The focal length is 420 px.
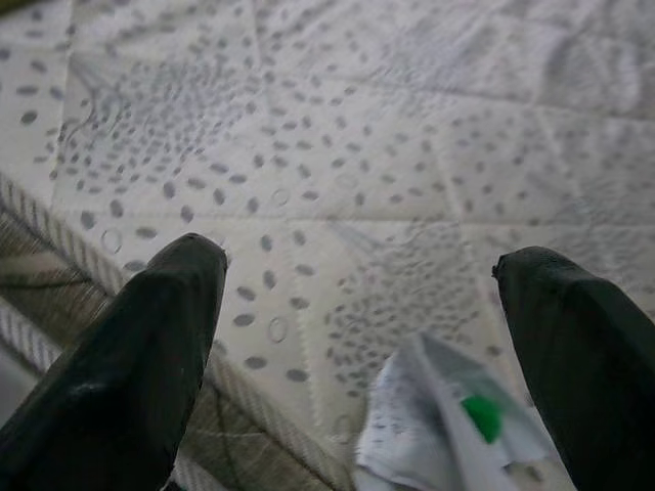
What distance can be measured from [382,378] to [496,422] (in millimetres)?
50

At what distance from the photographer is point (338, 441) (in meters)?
0.17

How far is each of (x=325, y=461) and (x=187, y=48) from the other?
0.760 feet

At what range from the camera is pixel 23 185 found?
0.607 ft

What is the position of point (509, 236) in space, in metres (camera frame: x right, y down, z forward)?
(0.109, -0.003, 0.248)

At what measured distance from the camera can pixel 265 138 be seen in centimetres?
23.1

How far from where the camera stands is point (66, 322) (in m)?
0.19

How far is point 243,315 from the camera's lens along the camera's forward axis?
0.18 meters

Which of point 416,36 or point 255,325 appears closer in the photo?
point 255,325

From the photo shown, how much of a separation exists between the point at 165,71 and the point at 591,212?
0.927 feet

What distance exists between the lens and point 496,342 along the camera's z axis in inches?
8.39

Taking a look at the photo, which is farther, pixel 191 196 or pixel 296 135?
pixel 296 135

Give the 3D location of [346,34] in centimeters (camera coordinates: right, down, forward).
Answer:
(1.4, -14.4, 28.8)

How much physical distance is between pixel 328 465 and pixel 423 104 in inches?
8.75

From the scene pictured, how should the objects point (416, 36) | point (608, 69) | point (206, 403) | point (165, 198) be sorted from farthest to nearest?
point (608, 69), point (416, 36), point (165, 198), point (206, 403)

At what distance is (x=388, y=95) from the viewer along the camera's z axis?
27.2cm

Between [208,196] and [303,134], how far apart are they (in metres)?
0.07

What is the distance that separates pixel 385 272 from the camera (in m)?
0.21

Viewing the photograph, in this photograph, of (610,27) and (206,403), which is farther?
(610,27)

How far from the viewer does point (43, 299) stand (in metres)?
0.19

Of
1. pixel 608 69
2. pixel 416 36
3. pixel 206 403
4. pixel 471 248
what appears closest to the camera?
pixel 206 403

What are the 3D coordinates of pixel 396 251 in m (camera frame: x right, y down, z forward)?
(0.037, 0.005, 0.221)

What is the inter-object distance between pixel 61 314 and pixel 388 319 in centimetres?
15.1
